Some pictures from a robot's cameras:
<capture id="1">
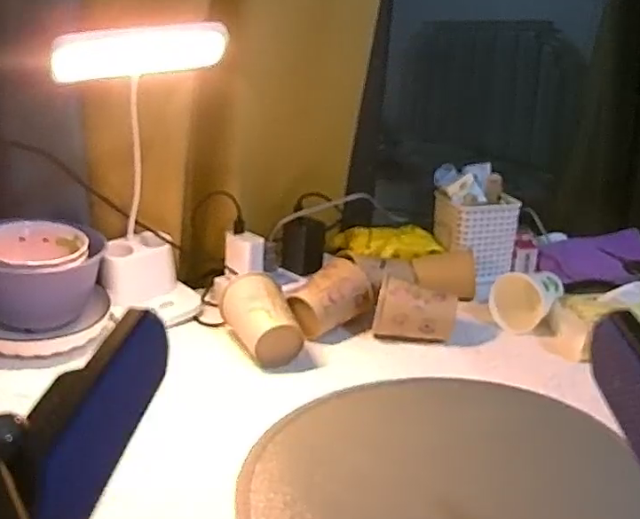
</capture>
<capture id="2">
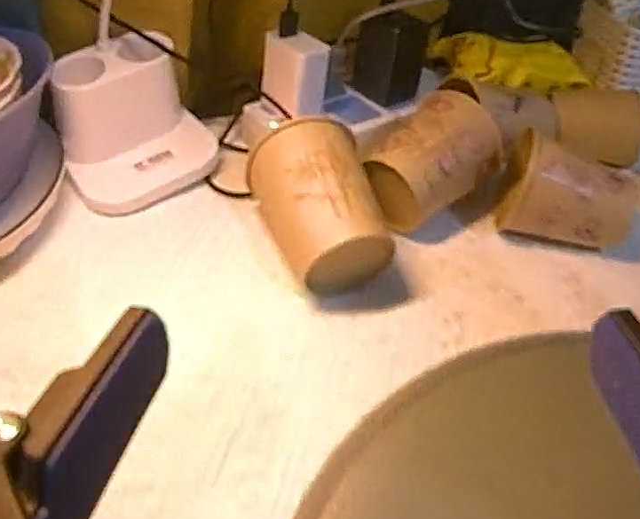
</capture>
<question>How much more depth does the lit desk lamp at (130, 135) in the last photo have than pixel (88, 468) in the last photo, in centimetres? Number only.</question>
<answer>25.9</answer>
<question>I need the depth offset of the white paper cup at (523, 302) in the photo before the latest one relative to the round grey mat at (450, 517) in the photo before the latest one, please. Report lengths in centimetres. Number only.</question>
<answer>25.9</answer>
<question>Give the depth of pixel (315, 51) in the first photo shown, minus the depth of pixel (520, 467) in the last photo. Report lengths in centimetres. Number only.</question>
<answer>37.9</answer>
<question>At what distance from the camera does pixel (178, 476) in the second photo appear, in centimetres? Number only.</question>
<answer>21.7</answer>
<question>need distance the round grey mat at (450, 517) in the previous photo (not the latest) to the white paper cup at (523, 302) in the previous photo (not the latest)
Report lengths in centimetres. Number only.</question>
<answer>32.4</answer>
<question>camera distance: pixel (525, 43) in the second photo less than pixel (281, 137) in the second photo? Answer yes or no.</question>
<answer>No</answer>
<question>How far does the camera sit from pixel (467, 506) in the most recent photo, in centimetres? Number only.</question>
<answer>21.5</answer>
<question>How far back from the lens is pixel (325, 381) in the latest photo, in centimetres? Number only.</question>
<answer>26.2</answer>
